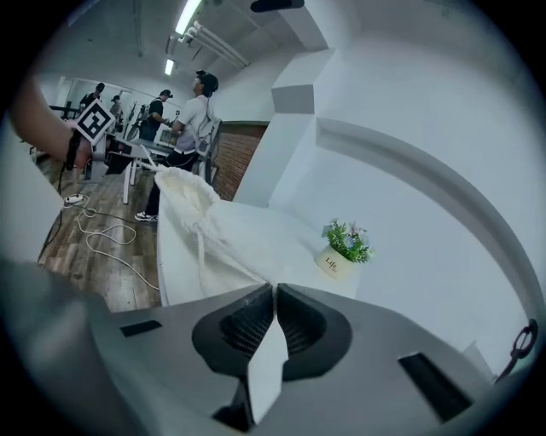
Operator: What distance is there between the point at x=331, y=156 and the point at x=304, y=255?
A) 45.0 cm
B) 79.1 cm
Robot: B) 79.1 cm
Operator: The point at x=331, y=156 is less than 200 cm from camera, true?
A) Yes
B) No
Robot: A) Yes
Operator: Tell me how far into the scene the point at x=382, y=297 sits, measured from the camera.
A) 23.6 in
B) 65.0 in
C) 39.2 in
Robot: A) 23.6 in
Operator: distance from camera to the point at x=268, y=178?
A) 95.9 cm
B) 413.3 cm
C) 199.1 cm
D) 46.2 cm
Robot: A) 95.9 cm
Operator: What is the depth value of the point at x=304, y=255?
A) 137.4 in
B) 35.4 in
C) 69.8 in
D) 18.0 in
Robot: D) 18.0 in
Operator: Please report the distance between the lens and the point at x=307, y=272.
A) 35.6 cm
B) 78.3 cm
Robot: A) 35.6 cm
